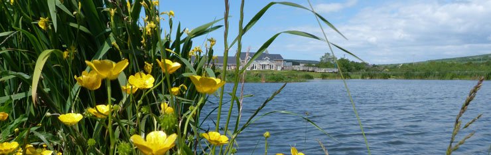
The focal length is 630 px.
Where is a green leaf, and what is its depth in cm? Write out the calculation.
Location: (40, 69)
Edges: (32, 102), (48, 49)
Size in the image = √((48 - 32)² + (102 - 49)²) = 55 px
Physical size ≈ 6.5 cm
Distance from the camera = focal length × physical size / size in the image = 630 × 6.5 / 55 = 74.5 cm
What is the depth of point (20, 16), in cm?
77.7
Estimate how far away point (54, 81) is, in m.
0.773
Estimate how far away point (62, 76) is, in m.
0.774
